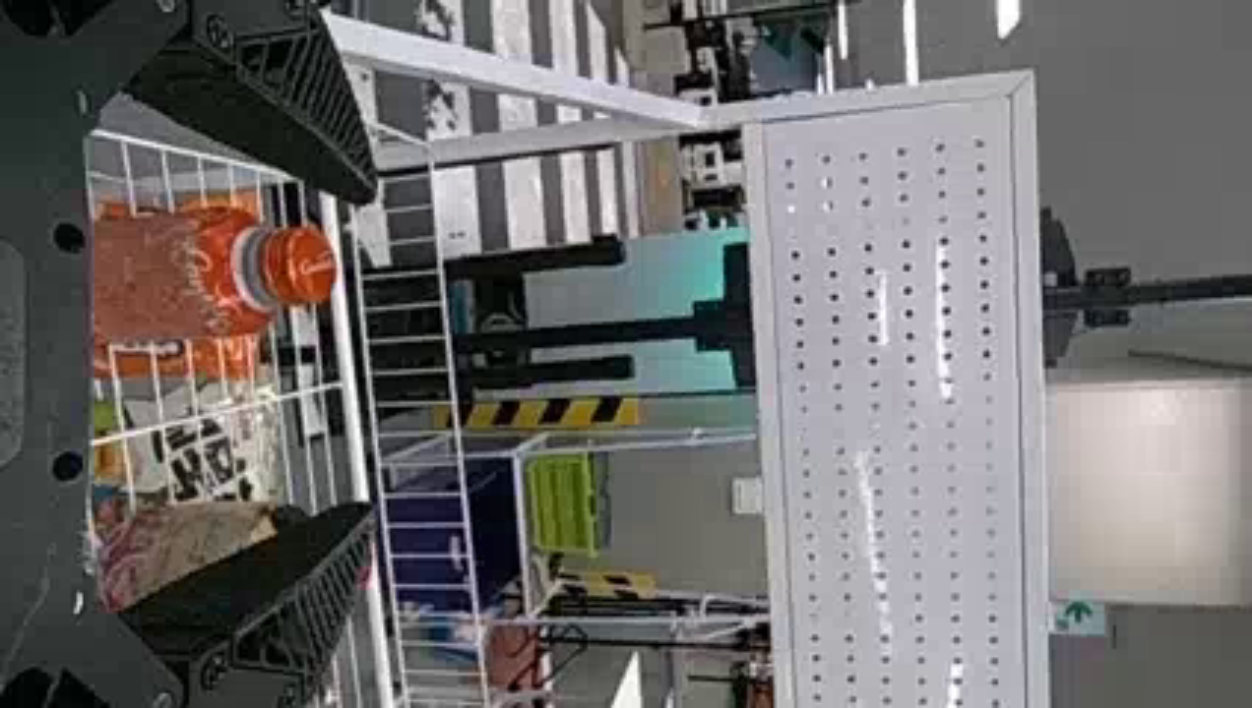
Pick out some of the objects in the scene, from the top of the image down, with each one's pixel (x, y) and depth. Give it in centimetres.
- orange juice bottle: [208, 272]; 29.5 cm
- white perforated metal panel: [896, 284]; 44.6 cm
- snack package: [231, 452]; 53.8 cm
- green plastic crate: [565, 511]; 194.5 cm
- snack package: [149, 550]; 31.6 cm
- green exit sign: [1067, 618]; 279.8 cm

